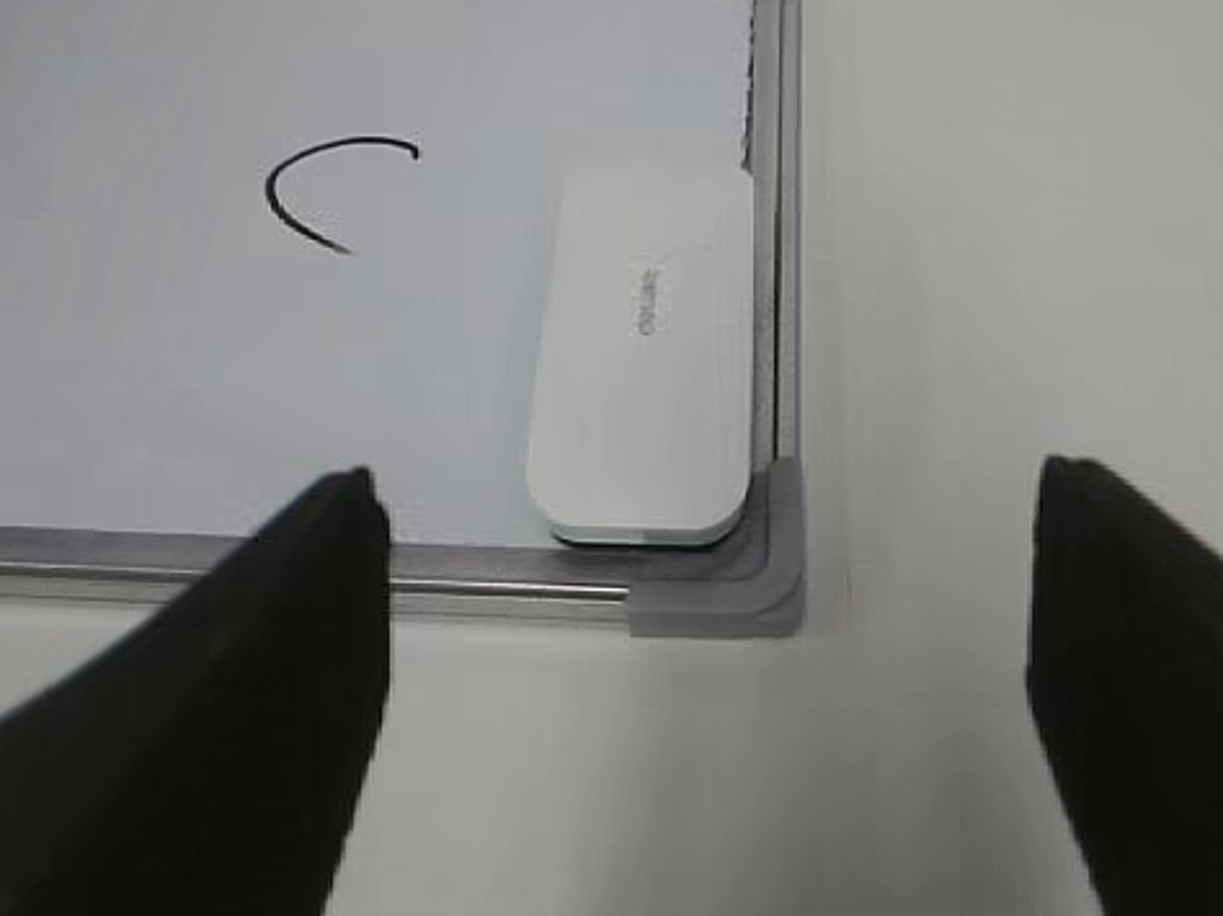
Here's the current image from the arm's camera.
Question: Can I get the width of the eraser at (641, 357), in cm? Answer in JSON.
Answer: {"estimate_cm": 6.6}

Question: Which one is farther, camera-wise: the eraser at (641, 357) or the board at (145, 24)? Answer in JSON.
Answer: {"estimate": "board"}

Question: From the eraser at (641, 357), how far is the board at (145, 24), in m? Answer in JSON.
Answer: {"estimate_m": 0.259}

